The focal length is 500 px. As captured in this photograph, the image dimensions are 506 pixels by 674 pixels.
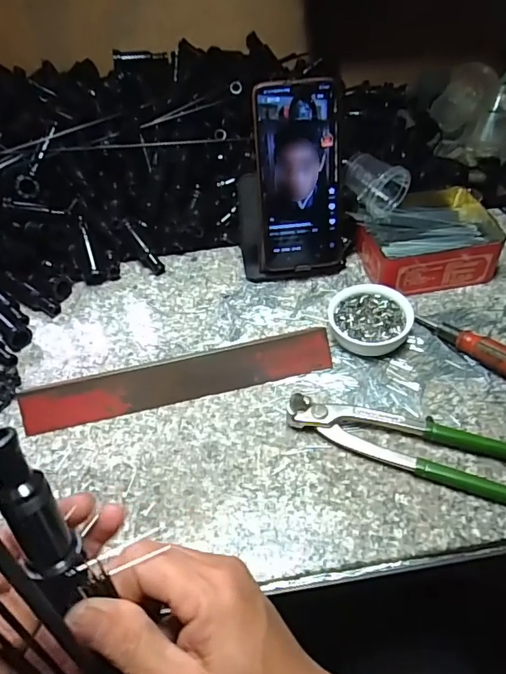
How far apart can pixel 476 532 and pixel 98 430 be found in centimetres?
29.2

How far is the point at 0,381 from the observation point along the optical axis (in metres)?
0.44

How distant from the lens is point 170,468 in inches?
14.91

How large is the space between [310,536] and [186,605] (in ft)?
0.50

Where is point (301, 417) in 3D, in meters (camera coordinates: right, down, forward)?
(0.038, 0.062, 0.382)

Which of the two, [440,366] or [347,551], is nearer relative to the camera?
[347,551]

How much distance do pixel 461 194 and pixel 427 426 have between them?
0.28 m

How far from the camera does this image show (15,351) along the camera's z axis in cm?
47.4

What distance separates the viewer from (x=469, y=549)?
1.078ft

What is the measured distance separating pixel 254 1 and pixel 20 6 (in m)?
0.28

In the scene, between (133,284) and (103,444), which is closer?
(103,444)

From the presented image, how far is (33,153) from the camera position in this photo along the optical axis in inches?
20.94

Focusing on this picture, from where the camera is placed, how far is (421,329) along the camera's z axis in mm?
457

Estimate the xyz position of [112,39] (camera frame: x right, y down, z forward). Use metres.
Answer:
(-0.176, -0.372, 0.621)

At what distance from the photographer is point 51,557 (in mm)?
192

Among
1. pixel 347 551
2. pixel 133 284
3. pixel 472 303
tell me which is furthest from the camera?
pixel 133 284

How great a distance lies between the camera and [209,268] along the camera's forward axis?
21.15 inches

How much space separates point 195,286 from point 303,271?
0.11 m

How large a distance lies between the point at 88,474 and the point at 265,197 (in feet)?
0.95

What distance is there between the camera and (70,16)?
59.3cm

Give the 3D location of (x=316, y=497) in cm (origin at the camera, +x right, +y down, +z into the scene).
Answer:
(4.5, 11.5, 35.6)

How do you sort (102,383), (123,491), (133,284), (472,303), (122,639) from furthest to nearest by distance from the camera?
(133,284) → (472,303) → (102,383) → (123,491) → (122,639)

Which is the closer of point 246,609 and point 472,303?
point 246,609
